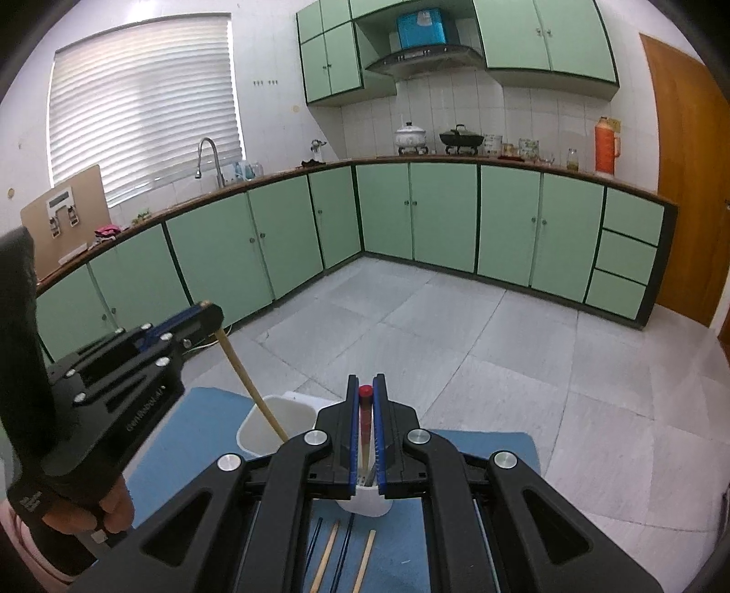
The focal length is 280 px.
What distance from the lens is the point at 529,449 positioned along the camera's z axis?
11.74 inches

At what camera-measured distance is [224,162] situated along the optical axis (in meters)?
1.61

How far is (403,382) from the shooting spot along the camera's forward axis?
1101mm

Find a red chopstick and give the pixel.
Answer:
(365, 423)

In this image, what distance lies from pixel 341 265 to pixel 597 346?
6.022 ft

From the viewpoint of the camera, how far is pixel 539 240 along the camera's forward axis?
131.8cm

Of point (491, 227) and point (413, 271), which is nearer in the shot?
point (491, 227)

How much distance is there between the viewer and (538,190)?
1183 millimetres

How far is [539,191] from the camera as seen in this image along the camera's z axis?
1181 millimetres

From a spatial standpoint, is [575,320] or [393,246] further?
[393,246]

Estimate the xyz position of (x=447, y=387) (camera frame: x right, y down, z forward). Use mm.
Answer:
(325, 305, 1042)

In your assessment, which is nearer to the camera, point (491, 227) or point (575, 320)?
point (575, 320)

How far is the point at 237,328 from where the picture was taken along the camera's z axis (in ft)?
5.10

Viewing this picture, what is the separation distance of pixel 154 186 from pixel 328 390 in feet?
5.40

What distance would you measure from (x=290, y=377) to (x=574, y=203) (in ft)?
5.43

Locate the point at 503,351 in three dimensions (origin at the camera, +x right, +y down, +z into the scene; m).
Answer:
(0.632, 0.189, 1.159)

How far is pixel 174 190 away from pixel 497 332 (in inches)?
82.96

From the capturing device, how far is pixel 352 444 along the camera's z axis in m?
0.08
